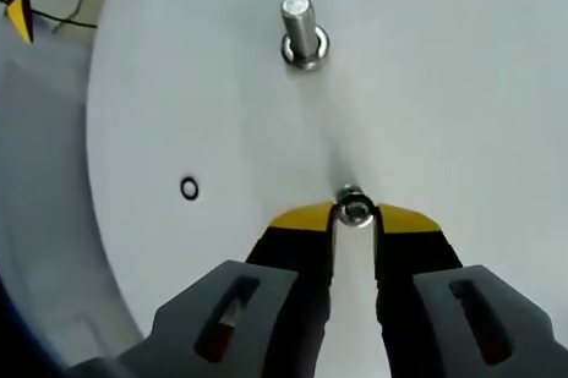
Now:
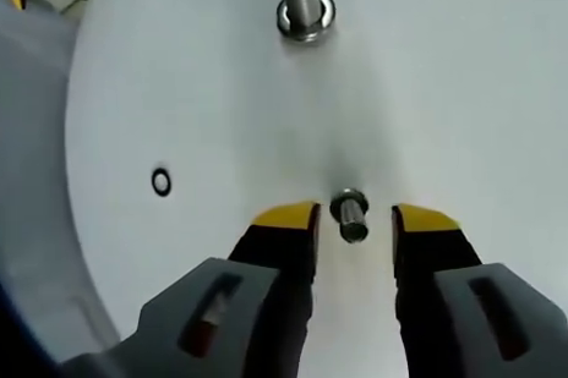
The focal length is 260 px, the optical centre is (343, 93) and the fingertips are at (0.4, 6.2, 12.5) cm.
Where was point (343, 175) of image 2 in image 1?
[345, 180]
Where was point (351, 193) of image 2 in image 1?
[357, 196]
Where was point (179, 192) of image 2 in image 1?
[206, 196]
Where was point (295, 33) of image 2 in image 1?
[297, 62]
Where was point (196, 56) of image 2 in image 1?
[210, 80]
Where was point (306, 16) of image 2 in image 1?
[306, 49]
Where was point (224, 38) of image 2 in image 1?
[235, 64]
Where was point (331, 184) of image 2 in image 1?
[335, 188]
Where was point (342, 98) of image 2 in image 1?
[338, 114]
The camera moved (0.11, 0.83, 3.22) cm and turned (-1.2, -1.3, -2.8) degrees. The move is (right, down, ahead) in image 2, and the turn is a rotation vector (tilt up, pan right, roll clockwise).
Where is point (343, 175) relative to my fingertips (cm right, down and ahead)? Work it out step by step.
Match in image 1: (345, 180)
Lens distortion: small
Without the rotation = (345, 180) rotated by (1.2, 1.3, 2.8) degrees = (347, 174)
Shift in x = 347 - 343 = 4 px, too small to triangulate
Depth by eye ≈ 14.1 cm
Right of the camera ≈ 0.0 cm
Down from the camera ≈ 4.6 cm
Offset = (right, down, depth) - fingertips = (0.0, 4.6, 14.1) - (0.4, 6.2, 12.5) = (-0.4, -1.6, 1.6) cm
Between the fingers? no
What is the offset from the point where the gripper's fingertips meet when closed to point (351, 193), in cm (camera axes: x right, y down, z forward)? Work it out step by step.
Match in image 1: (357, 196)
Lens distortion: small
Without the rotation = (357, 196) rotated by (1.2, 1.3, 2.8) degrees = (358, 191)
Shift in x = 358 - 351 = 7 px, too small to triangulate
Depth by eye ≈ 13.7 cm
Right of the camera ≈ 0.5 cm
Down from the camera ≈ 5.6 cm
Offset = (right, down, depth) - fingertips = (0.5, 5.6, 13.7) - (0.4, 6.2, 12.5) = (0.1, -0.6, 1.2) cm
Between the fingers? maybe
